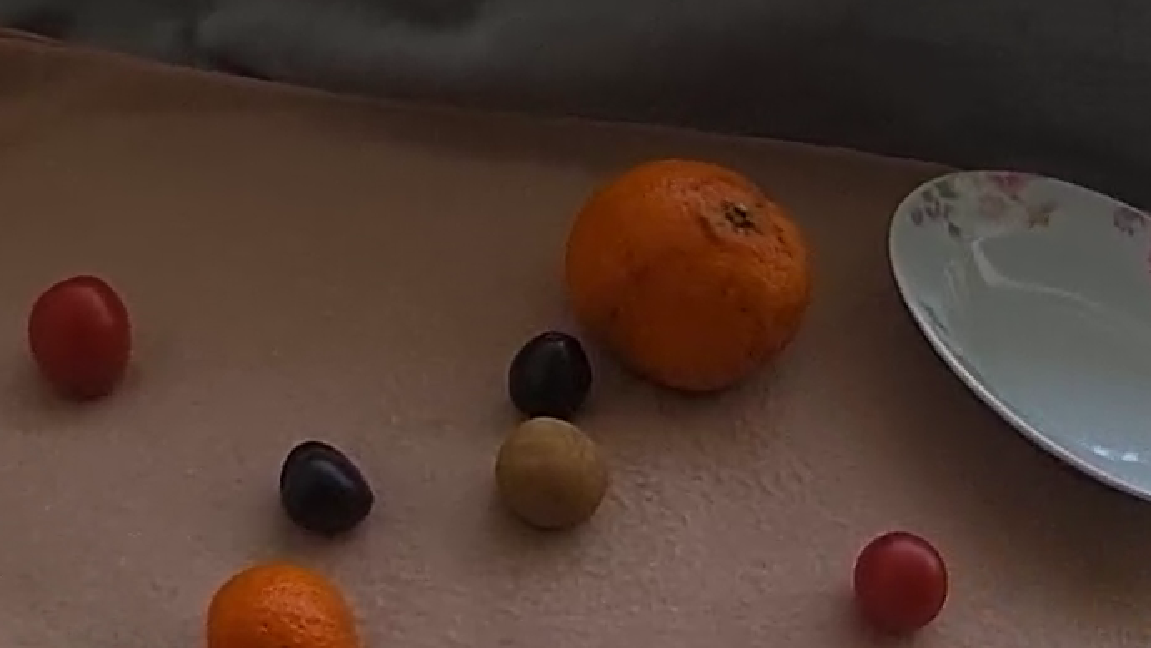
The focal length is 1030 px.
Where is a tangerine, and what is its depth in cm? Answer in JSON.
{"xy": [683, 270], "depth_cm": 27.6}
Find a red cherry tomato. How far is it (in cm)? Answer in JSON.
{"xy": [82, 330], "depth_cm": 24.6}
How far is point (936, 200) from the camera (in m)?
0.363
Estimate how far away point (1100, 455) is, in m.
0.310
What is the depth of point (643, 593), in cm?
24.9
